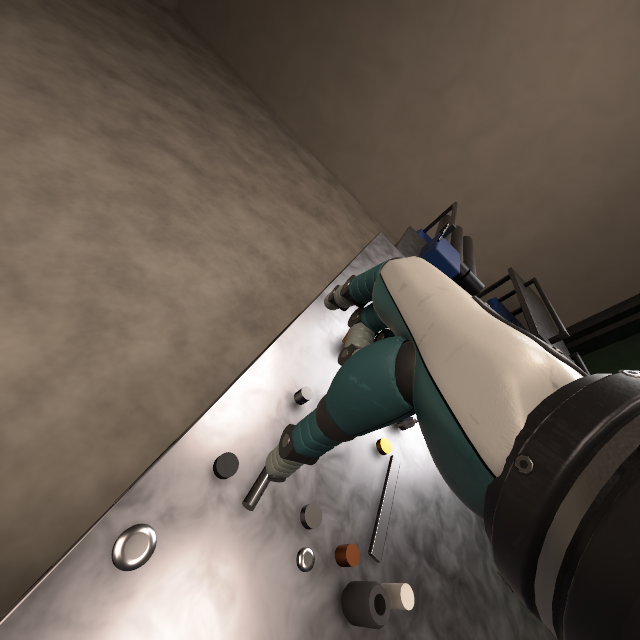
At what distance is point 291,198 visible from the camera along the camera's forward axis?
3.00 m

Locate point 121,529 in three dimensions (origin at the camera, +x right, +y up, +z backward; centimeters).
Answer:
(-22.8, -24.0, -33.3)

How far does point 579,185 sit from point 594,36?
1.30 meters

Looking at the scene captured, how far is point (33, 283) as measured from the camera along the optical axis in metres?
1.18

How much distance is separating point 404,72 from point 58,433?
14.539ft

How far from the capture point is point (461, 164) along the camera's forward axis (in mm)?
3557

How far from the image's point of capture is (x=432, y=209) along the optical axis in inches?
153.92

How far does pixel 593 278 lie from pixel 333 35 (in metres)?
4.30

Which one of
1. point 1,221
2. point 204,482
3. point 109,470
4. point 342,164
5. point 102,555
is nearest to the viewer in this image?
point 102,555

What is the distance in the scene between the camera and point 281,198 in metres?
2.87

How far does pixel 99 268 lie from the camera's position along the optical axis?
137.4 centimetres

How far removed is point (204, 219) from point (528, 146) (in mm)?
3584

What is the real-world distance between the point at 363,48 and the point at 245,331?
3.79m

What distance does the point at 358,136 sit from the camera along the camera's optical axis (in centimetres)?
384.5

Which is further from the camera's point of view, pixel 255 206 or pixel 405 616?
pixel 255 206

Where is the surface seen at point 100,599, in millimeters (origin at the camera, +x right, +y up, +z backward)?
(-224, -285, -297)

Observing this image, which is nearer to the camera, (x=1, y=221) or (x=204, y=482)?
(x=204, y=482)

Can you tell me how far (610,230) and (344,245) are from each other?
10.017 ft

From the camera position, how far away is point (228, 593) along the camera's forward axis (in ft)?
1.18

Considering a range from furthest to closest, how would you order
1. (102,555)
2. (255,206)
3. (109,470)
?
1. (255,206)
2. (109,470)
3. (102,555)

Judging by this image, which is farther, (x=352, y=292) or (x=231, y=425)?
(x=231, y=425)

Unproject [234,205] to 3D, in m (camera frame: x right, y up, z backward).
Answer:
(-0.683, 0.914, -2.321)

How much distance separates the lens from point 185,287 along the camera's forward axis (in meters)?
1.61
